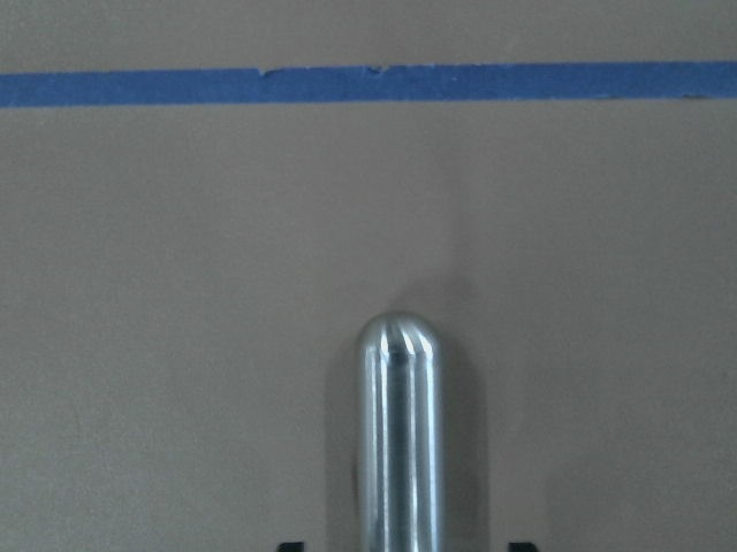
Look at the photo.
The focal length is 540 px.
Q1. What is the Euclidean distance between the spot at (7, 382) and the spot at (365, 58)? Answer in cm. No need to be exact.
A1. 15 cm

Q2. Tell me the distance from the viewpoint to the spot at (45, 277). Answer in cm. No need to be exact.
A2. 16 cm

Q3. Measure how far the spot at (676, 46) and the spot at (97, 277) are from each other. Answer in cm. No need to be exact.
A3. 18 cm

Q4. If I'm looking through this camera, how far away is the spot at (7, 382)? Answer in cm. No need to be exact.
A4. 17 cm

Q5. Compute the depth of the spot at (651, 355) in camera coordinates. Answer in cm. No need to be exact.
A5. 15 cm

Q6. Work out how far the spot at (676, 46) is from the camera's viewpoint. Answer in cm. No need to be exact.
A6. 14 cm

